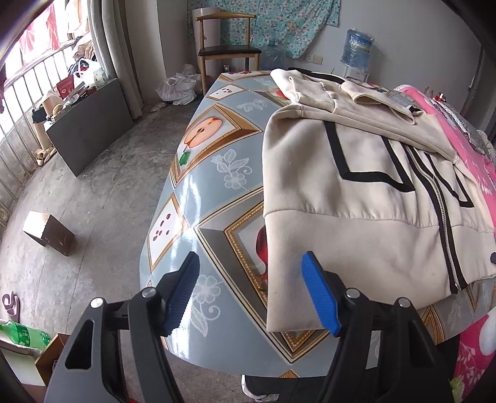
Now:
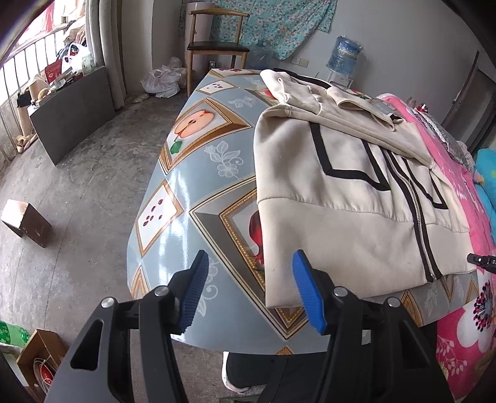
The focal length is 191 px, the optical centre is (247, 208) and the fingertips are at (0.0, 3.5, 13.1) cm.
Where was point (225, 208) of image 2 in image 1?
[230, 223]
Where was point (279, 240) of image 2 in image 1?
[285, 258]
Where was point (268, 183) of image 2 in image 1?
[275, 193]
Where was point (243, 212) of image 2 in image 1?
[250, 227]
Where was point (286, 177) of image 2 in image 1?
[296, 185]
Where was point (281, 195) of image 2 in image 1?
[288, 207]
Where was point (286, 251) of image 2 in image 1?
[293, 271]
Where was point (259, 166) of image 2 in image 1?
[266, 175]
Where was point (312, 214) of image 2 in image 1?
[325, 226]
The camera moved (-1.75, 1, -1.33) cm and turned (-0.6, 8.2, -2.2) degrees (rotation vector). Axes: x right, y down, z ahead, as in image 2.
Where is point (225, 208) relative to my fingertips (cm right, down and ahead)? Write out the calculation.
Same point in image 1: (230, 223)
Lens distortion: small
Corrected for the turn = (230, 223) rotated by (0.6, -8.2, 2.2) degrees = (201, 220)
Shift in x = 201 - 225 = -24 px
Pixels from centre = 201 - 247 = -46 px
Depth = (focal length * move right - pixels from centre * move ahead) / shift = (191 * (-1.75) - (-46) * (-1.33)) / (-24) = (-334.25 - 61.18) / (-24) = -395.43 / (-24) = 16.5 cm
Right of the camera = (x - centre x) * depth / focal length = (225 - 247) * 16.5 / 191 = -1.9 cm
Down from the camera = (y - centre y) * depth / focal length = (208 - 208) * 16.5 / 191 = 0.0 cm
Offset = (right, down, depth) - fingertips = (-1.9, 0.0, 16.5) - (0.0, 3.5, 13.1) = (-1.9, -3.5, 3.4) cm
Is that point where the fingertips would close? no
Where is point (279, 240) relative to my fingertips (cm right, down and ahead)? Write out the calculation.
Same point in image 1: (285, 258)
Lens distortion: small
Corrected for the turn = (285, 258) rotated by (0.6, -8.2, 2.2) degrees = (255, 256)
Shift in x = 255 - 279 = -24 px
Pixels from centre = 255 - 247 = 8 px
Depth = (focal length * move right - pixels from centre * move ahead) / shift = (191 * (-1.75) - 8 * (-1.33)) / (-24) = (-334.25 - (-10.64)) / (-24) = -323.61 / (-24) = 13.5 cm
Right of the camera = (x - centre x) * depth / focal length = (279 - 247) * 13.5 / 191 = 2.3 cm
Down from the camera = (y - centre y) * depth / focal length = (240 - 208) * 13.5 / 191 = 2.3 cm
Offset = (right, down, depth) - fingertips = (2.3, 2.3, 13.5) - (0.0, 3.5, 13.1) = (2.3, -1.2, 0.4) cm
Is that point where the fingertips would close? maybe
